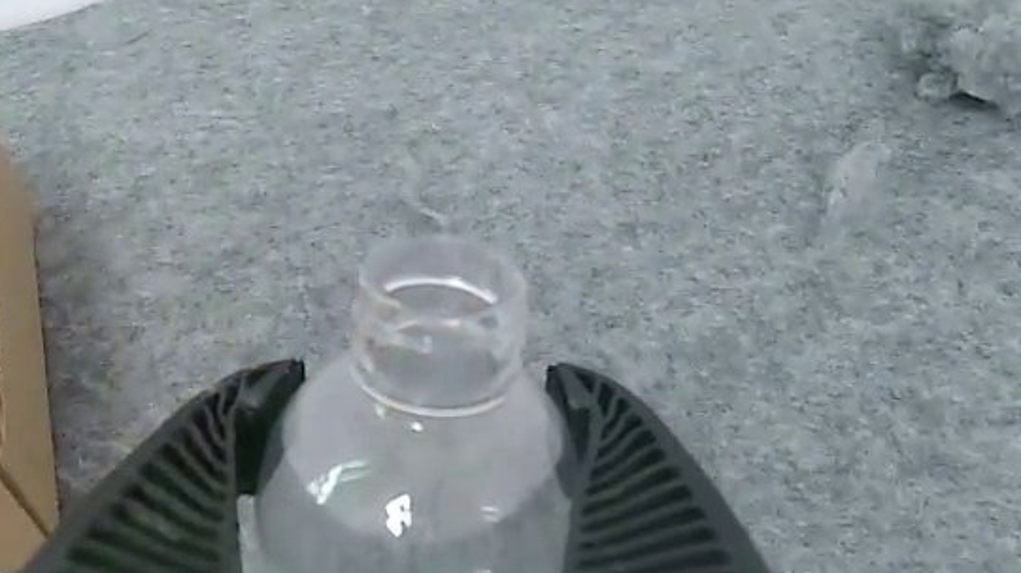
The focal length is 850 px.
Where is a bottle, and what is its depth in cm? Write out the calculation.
Pixel: (410, 507)
Opposite edges: (268, 447), (565, 447)
Span in the image = 565 - 268 = 297 px
True span ≈ 4.0 cm
Distance from the camera = focal length * true span / span in the image = 850 * 4.0 / 297 = 11.4 cm
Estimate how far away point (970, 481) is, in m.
0.266
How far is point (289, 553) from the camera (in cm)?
10.9
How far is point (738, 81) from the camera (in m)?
0.410
